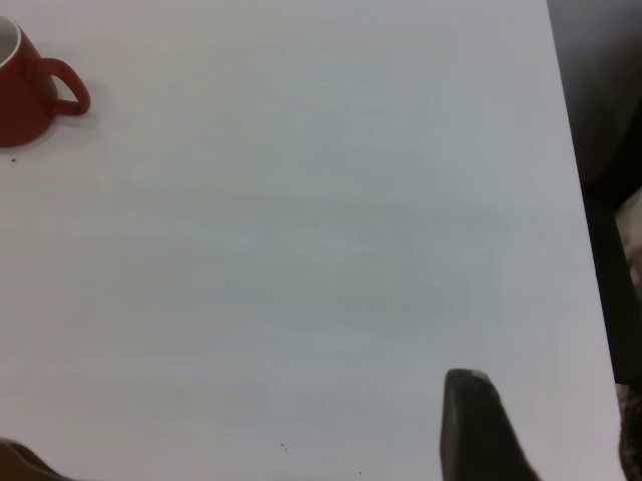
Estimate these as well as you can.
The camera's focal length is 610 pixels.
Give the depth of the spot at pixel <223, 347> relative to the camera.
Approx. 48.1 centimeters
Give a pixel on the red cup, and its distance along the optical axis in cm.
<22, 96>, 51.9 centimeters
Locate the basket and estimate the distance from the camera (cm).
No basket visible
